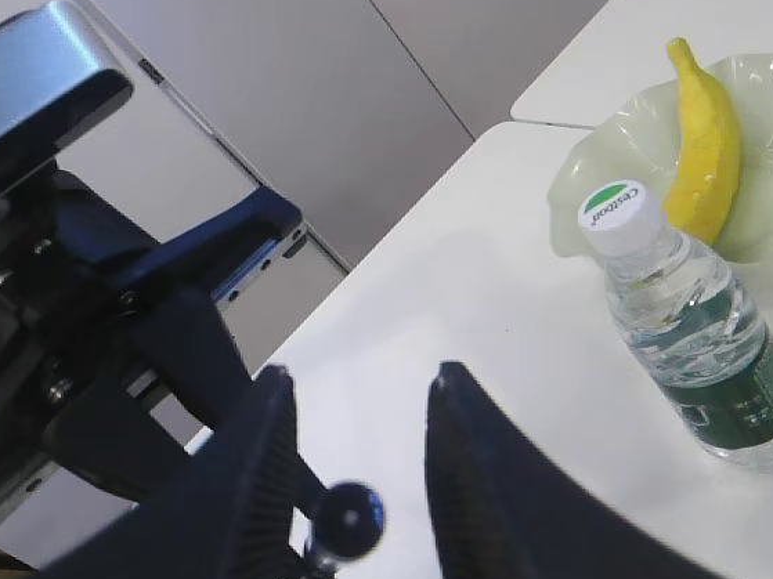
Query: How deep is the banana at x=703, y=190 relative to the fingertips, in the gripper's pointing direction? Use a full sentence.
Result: In the gripper's forward direction, the gap from the tips to the banana at x=703, y=190 measures 33.7 cm.
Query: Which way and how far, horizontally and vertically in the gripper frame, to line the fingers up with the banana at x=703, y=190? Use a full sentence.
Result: To center the banana at x=703, y=190 on the tool axis, the gripper moves 24.5 cm to the right and 9.1 cm down.
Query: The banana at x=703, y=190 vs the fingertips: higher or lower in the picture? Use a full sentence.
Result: In the picture, the banana at x=703, y=190 appears higher than the fingertips.
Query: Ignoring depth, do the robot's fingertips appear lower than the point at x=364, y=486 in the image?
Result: No.
